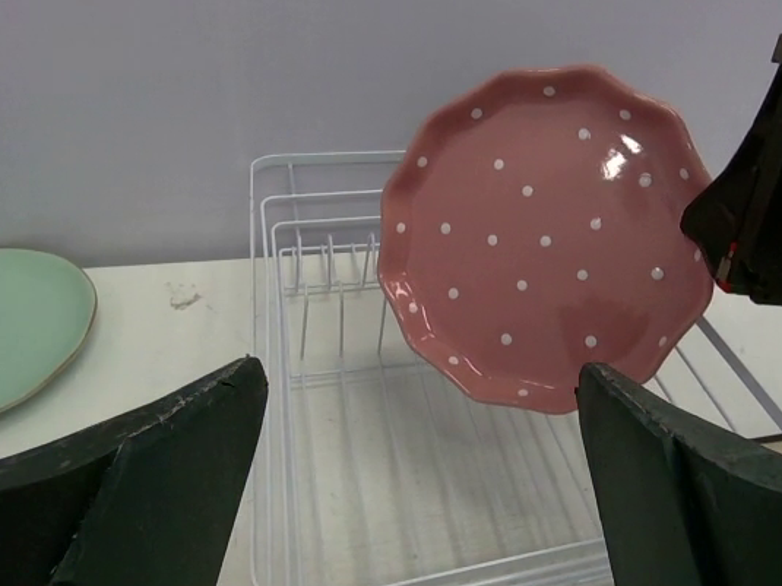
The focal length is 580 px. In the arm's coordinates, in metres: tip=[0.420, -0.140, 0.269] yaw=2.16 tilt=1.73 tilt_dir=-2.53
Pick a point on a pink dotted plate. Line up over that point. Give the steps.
Pink dotted plate: pixel (535, 259)
Where the gripper would land: below the picture
Gap right in the picture ~ 0.071 m
Gap up in the picture ~ 0.170 m
Picture right, in the arm's axes = (cos(yaw), sin(yaw)) = (cos(2.16), sin(2.16)) = (-0.556, 0.831)
Picture up, in the arm's axes = (-sin(yaw), cos(yaw)) = (-0.831, -0.556)
Move = gap right * picture right + gap up * picture up = 0.071 * (-0.556, 0.831) + 0.170 * (-0.831, -0.556) = (-0.181, -0.036) m
Goal = tip + move = (0.420, -0.140) + (-0.181, -0.036) = (0.239, -0.176) m
Distance to move = sqrt((-0.181)**2 + (-0.036)**2) = 0.185 m
Already lined up (within 0.02 m)? 0.185 >= 0.02, so no
